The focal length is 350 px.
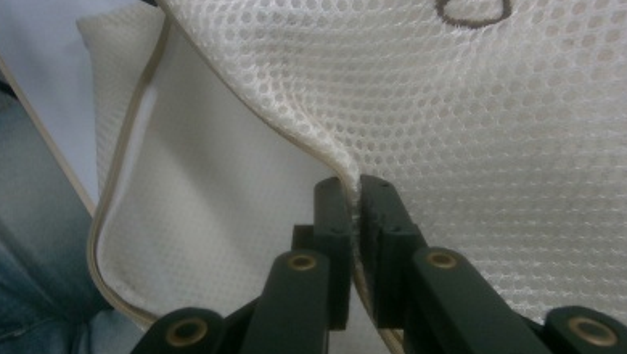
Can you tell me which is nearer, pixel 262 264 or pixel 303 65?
pixel 303 65

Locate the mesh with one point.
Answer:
(500,124)

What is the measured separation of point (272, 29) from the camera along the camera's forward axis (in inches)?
4.18

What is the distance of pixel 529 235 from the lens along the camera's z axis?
0.096 meters

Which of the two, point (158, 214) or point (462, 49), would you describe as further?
point (158, 214)

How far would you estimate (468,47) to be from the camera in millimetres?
96

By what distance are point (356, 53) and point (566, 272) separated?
0.289ft

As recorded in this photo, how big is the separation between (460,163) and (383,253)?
0.131 ft

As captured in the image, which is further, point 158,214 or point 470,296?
point 158,214

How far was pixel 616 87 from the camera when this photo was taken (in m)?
0.082

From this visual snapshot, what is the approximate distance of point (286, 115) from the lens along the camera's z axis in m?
0.111

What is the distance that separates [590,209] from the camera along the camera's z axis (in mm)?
88

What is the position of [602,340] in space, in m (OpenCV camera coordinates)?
(0.044, 0.025, 0.051)

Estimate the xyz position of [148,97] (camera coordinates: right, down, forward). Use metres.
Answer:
(-0.092, -0.045, 0.197)

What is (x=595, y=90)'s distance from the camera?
8.4 centimetres

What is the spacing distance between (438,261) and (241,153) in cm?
12.3

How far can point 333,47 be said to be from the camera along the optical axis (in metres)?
0.114

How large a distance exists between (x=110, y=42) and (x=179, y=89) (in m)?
0.065
